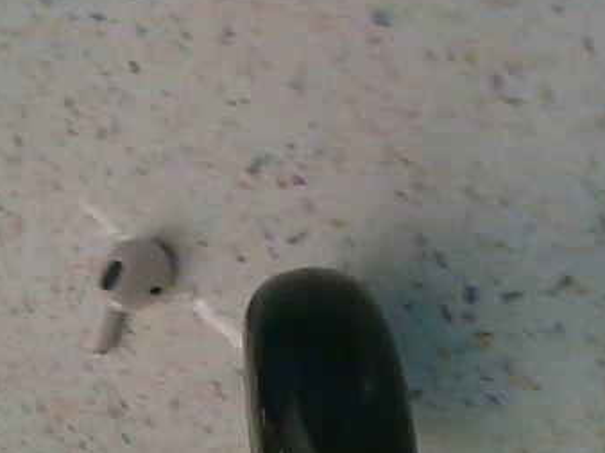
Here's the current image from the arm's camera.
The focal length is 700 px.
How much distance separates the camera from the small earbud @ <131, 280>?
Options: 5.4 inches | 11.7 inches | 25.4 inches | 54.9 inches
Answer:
5.4 inches
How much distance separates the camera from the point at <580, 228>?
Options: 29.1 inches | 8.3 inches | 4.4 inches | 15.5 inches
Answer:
4.4 inches
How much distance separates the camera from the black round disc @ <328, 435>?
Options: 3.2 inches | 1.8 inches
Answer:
3.2 inches
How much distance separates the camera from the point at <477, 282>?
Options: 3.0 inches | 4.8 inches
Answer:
4.8 inches
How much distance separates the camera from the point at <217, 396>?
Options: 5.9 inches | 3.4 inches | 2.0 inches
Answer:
5.9 inches
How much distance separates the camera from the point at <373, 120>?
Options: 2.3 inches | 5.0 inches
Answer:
5.0 inches
